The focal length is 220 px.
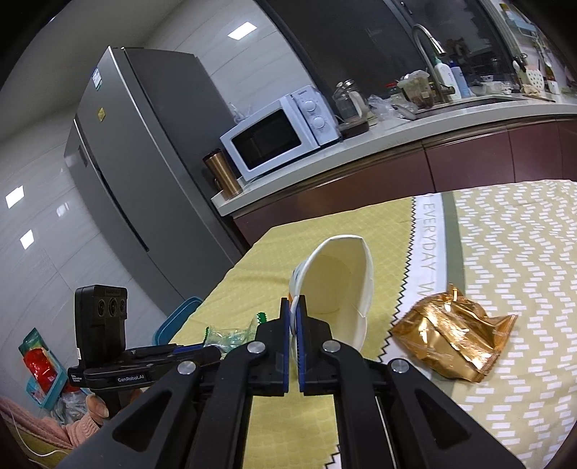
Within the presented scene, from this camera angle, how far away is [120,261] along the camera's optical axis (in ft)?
3.714

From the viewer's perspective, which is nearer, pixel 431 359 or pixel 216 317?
pixel 431 359

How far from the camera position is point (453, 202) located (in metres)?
0.266

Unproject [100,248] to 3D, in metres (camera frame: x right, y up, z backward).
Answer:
(-1.214, 0.005, -1.033)

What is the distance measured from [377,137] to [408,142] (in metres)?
0.094

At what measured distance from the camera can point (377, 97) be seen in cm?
82.6

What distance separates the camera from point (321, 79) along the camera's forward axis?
3.062ft

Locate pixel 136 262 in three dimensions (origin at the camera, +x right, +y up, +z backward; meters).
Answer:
(-0.896, -0.073, -1.069)

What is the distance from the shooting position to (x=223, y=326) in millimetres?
317

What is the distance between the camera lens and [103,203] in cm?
87.3

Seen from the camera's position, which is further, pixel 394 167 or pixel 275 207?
pixel 275 207

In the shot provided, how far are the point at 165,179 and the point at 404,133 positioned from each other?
2.630 ft

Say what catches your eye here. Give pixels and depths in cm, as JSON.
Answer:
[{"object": "blue bin", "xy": [177, 318], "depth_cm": 57.9}, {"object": "kitchen counter", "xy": [361, 155], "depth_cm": 57.5}, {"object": "white paper cup", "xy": [339, 285], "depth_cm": 15.1}, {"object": "crumpled gold wrapper", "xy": [454, 343], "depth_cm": 12.5}, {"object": "grey fridge", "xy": [126, 180], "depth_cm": 74.2}, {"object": "microwave", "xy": [281, 134], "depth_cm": 78.4}]

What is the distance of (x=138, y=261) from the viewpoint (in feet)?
3.449

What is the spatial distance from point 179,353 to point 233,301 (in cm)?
19.5

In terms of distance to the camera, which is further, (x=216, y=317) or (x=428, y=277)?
(x=216, y=317)

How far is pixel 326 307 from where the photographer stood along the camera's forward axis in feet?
0.504

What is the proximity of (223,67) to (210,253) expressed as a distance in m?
1.071
